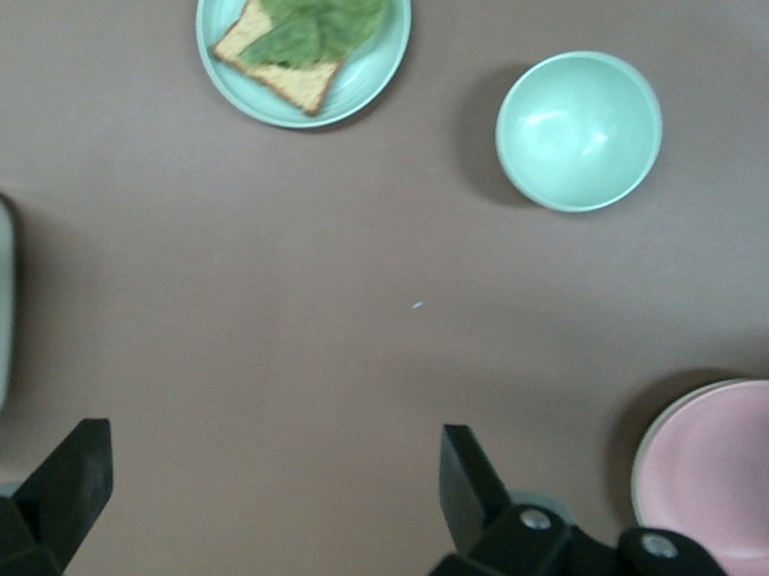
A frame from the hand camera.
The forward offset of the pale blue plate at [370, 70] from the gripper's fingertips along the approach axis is 39 centimeters.
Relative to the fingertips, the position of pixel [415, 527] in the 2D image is lower.
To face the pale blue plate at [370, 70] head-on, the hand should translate 7 centimeters to the right and 19 centimeters up.
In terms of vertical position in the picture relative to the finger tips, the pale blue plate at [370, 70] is further up.
